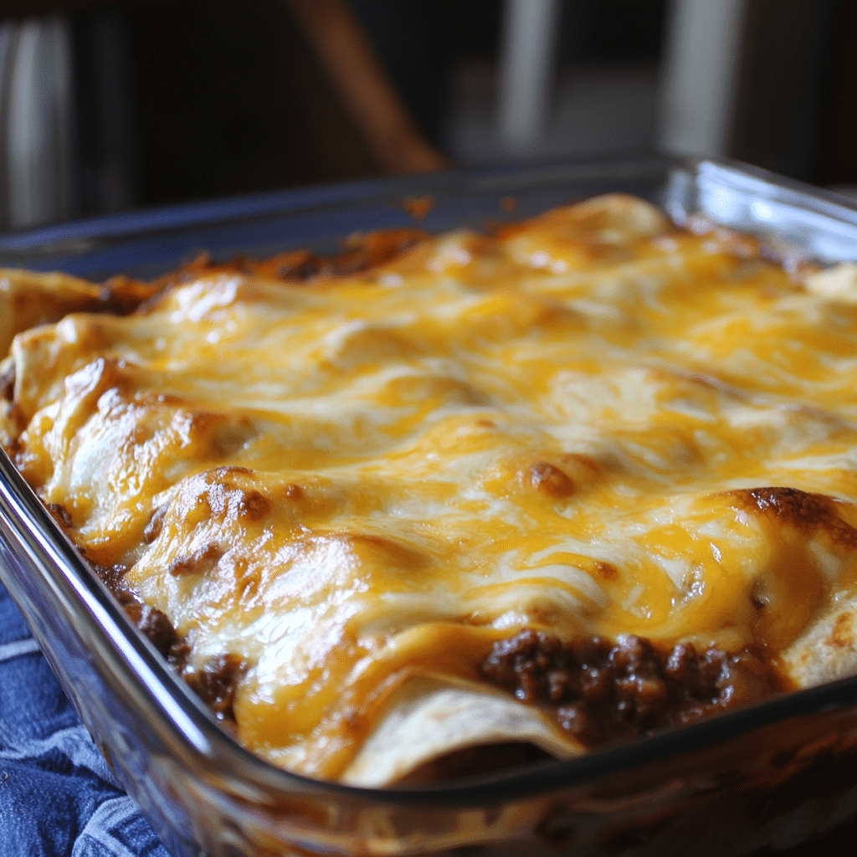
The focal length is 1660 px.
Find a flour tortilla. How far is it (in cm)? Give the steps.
Pixel: (449, 728)
Opposite edges: (362, 746), (544, 716)
Size in the image = sqrt((544 - 362)^2 + (746 - 716)^2) = 184 px
Physical size ≈ 4.6 cm
Distance = focal length * physical size / size in the image = 1660 * 4.6 / 184 = 41.5 cm
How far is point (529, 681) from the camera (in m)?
0.437
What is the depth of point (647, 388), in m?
0.595
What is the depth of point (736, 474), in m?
0.541
